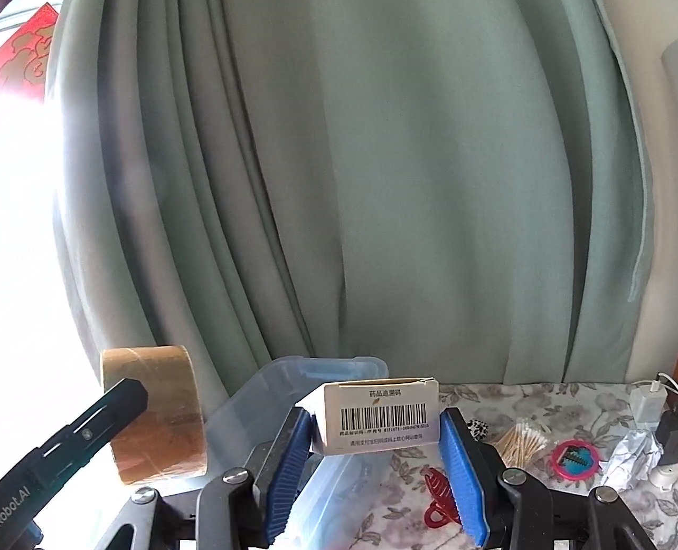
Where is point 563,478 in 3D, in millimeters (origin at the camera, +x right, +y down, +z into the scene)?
(284, 249, 276)

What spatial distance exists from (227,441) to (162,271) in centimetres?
23.8

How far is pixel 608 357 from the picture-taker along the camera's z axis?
1.248ft

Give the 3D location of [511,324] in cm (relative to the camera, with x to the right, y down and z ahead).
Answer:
(25.3, 6.7, 42.6)

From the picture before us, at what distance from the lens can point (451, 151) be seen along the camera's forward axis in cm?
38.2

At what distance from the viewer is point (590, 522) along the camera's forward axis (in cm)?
4.1

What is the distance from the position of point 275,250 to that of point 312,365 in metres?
0.214

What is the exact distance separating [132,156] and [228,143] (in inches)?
7.30

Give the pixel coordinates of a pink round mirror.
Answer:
(576, 457)

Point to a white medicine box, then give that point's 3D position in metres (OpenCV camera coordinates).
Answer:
[378, 415], at (0.013, 0.047, 0.102)

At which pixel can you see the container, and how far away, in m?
(270, 394), 0.466 m

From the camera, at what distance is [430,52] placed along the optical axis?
0.340m

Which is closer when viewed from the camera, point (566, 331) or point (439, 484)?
point (439, 484)

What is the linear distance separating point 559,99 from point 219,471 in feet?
2.119

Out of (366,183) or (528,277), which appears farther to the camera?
(366,183)

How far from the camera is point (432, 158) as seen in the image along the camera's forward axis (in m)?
0.396

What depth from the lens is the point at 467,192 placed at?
0.394 metres

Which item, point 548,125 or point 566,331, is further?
point 566,331

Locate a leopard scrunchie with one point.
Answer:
(478, 428)

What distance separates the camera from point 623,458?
20.6cm

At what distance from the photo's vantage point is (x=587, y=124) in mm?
279
